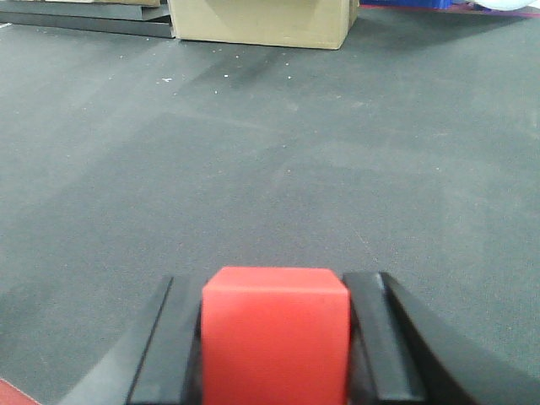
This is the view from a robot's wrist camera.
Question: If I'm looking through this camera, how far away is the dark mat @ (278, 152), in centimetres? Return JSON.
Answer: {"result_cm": 68.0}

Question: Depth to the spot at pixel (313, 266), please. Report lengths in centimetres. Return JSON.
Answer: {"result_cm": 48.7}

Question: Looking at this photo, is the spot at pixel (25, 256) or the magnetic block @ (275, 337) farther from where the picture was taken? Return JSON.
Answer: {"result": "spot at pixel (25, 256)"}

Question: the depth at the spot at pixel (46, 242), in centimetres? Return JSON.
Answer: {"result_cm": 55.3}

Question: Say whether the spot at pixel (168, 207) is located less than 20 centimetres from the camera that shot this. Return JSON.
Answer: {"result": false}

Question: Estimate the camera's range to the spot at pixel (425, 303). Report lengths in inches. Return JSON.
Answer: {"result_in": 17.1}

